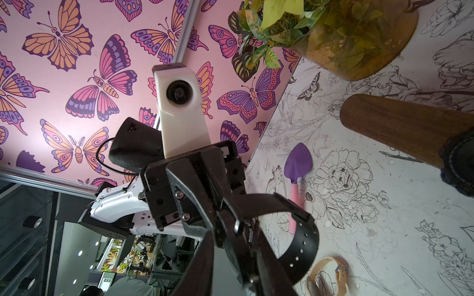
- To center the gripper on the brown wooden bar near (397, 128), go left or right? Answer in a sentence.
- Horizontally, the brown wooden bar near (397, 128) is offset from the gripper to the right.
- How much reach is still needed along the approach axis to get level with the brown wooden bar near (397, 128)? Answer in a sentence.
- The remaining forward travel before the fingers are even with the brown wooden bar near (397, 128) is 11.4 centimetres.
